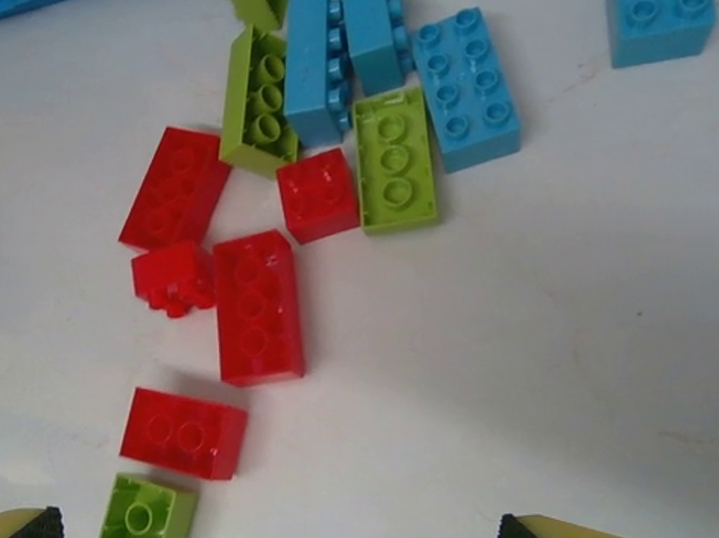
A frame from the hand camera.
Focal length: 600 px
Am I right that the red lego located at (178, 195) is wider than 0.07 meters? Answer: no
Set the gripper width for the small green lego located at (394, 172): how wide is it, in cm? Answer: 3.2 centimeters
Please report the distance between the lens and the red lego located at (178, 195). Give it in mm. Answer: 287 millimeters
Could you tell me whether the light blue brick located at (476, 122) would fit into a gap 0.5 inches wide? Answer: no
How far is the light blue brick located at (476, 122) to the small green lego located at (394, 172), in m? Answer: 0.038 meters
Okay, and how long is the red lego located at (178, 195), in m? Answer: 0.059 meters
